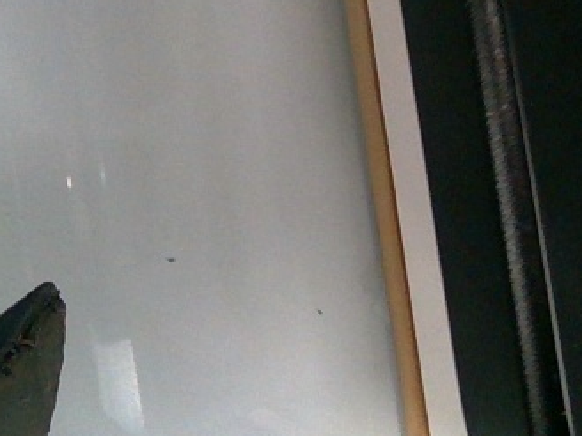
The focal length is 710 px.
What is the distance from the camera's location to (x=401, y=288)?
268mm

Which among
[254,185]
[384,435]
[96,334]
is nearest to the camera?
[96,334]

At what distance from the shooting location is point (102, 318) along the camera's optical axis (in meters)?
0.225

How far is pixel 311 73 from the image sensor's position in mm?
266

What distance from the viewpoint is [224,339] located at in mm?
247

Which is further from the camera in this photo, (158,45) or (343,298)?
(343,298)

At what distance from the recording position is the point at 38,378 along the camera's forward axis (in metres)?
0.092

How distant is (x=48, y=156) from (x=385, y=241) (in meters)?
0.126

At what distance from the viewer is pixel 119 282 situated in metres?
0.228

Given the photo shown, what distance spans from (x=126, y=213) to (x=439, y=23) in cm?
15.9

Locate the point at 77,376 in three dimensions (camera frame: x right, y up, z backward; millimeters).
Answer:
(-65, -48, -221)

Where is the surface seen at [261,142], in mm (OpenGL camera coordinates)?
(-11, 27, -254)

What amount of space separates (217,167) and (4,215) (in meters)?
0.071

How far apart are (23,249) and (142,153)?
0.048 metres

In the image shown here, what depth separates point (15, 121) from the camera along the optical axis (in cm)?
21.1

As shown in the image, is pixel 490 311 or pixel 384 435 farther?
pixel 384 435

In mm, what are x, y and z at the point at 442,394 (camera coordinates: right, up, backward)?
(54, -63, -259)

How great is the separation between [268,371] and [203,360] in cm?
2.6

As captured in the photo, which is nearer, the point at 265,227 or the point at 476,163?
the point at 476,163

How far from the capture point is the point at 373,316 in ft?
0.918

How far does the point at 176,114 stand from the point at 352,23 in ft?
0.261

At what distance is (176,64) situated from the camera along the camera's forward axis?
238 millimetres

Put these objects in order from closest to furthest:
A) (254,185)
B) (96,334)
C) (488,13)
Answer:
(488,13) → (96,334) → (254,185)
